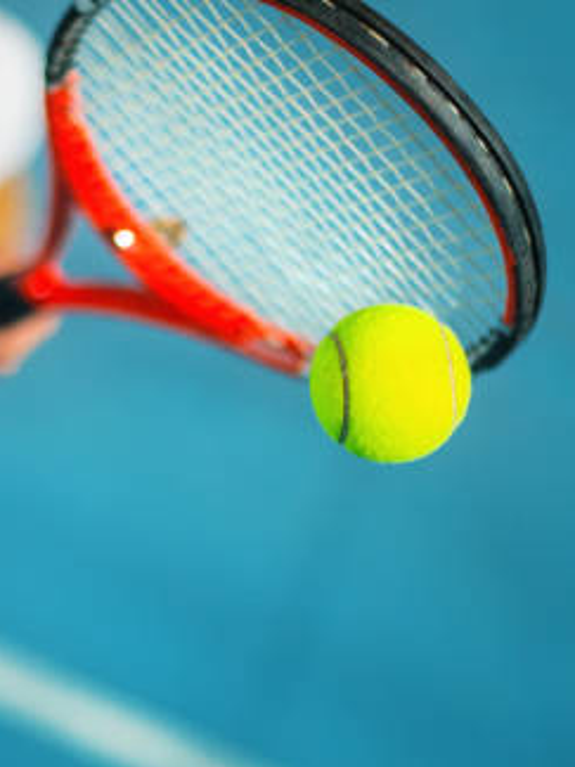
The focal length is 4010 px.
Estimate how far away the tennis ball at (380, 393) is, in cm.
178.8
